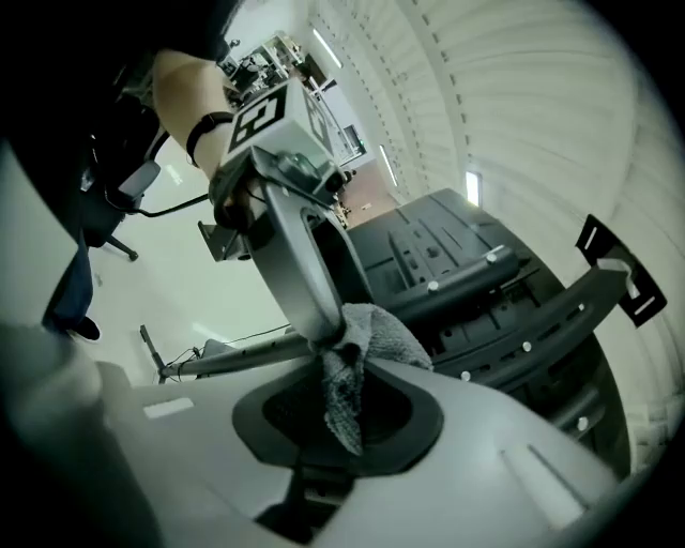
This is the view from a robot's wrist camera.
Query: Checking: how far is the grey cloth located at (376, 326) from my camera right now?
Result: about 11.1 centimeters
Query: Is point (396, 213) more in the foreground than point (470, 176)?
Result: yes
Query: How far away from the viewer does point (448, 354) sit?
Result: about 17.4 centimeters
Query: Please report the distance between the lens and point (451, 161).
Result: about 190.3 centimeters
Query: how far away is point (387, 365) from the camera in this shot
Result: about 8.6 centimeters
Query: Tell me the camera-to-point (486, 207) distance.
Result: about 166.1 centimeters
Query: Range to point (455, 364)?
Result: about 16.3 centimeters
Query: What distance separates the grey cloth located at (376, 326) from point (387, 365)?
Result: about 3.0 centimeters
